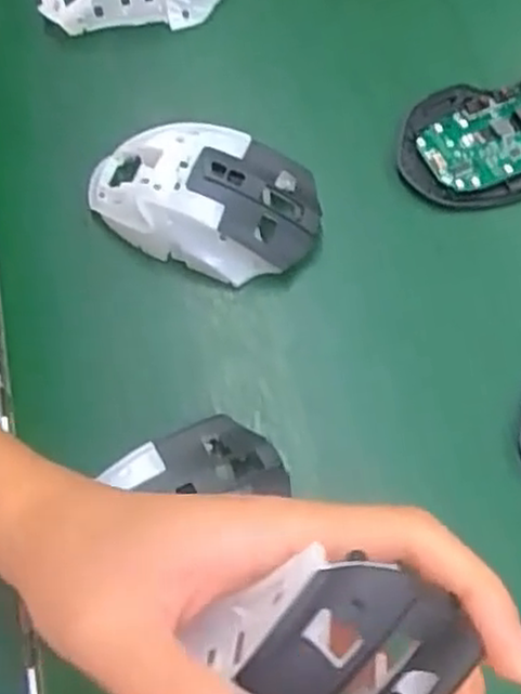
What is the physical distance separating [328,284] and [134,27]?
19.5cm

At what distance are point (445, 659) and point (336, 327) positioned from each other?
20.7cm

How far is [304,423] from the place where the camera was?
1.214 ft

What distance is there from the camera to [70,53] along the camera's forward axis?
0.450 metres

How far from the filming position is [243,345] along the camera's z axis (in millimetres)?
380

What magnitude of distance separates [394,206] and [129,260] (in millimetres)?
140

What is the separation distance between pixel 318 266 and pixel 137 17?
7.38 inches

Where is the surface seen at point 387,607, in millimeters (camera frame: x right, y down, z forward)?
(31, 63, 192)

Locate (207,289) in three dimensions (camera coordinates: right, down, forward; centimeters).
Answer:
(-2.6, -2.9, 39.6)

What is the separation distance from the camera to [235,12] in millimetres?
467

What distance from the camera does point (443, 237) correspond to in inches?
15.77

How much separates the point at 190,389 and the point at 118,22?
0.743ft

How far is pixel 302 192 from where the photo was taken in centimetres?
38.9

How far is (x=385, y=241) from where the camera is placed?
40.5 cm

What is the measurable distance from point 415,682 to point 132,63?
14.31 inches

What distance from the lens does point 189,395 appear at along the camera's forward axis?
14.89 inches

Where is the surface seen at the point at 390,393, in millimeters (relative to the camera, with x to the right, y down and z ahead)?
(62, 22, 375)

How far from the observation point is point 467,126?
0.415m
